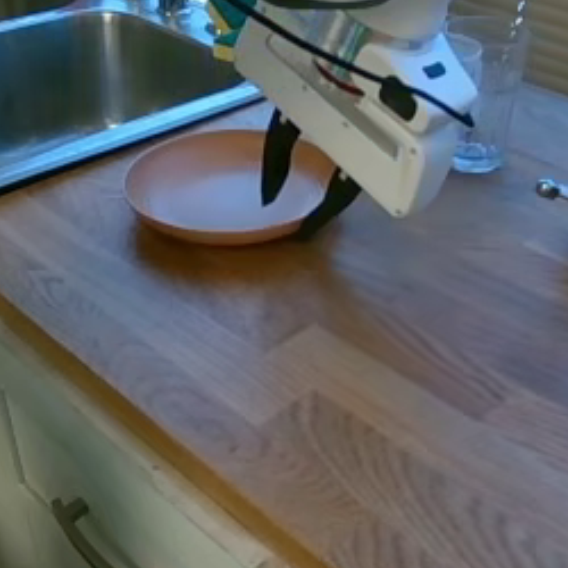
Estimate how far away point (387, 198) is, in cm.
64.8
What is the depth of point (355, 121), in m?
0.647
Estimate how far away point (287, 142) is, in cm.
71.0
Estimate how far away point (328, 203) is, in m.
0.702
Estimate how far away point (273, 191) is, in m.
0.753
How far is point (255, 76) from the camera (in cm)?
69.9
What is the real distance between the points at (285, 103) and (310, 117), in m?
0.026
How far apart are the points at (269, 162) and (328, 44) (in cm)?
15.4
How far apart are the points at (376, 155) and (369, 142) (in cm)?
1.1
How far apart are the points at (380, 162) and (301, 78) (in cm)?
9.0
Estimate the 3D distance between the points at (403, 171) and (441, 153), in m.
0.031
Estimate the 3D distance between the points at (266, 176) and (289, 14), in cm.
14.3
